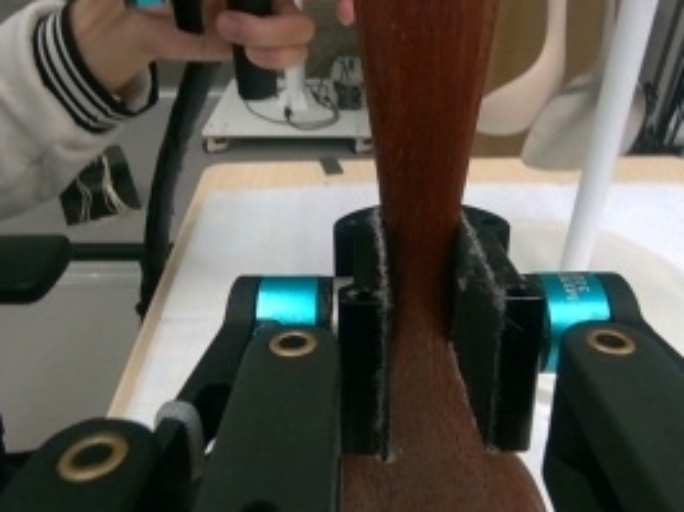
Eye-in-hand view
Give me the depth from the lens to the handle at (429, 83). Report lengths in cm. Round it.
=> Around 7 centimeters
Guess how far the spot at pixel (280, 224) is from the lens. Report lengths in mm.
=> Around 528 millimeters
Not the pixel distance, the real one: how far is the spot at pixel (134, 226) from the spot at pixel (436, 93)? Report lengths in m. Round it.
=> Around 1.79 meters
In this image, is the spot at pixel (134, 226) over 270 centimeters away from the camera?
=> No
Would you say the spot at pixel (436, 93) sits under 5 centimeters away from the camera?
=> No
